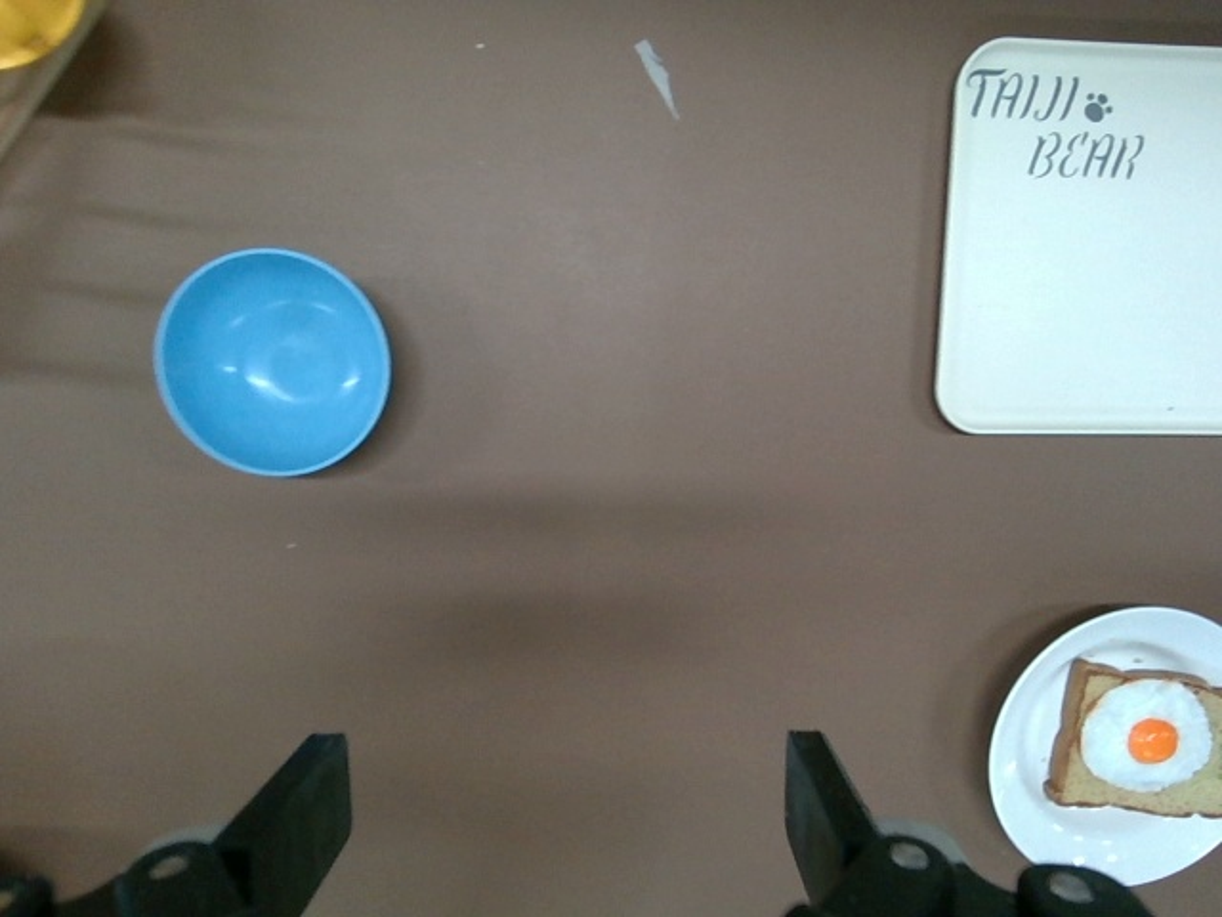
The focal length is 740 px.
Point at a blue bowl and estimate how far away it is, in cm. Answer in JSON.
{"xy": [270, 352], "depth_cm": 46.9}
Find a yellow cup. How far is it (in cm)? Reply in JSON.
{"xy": [41, 37], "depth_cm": 38.0}
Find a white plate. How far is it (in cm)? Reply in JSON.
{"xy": [1138, 849], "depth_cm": 56.3}
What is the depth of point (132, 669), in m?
0.51
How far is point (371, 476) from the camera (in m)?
0.50
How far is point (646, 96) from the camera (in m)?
0.48
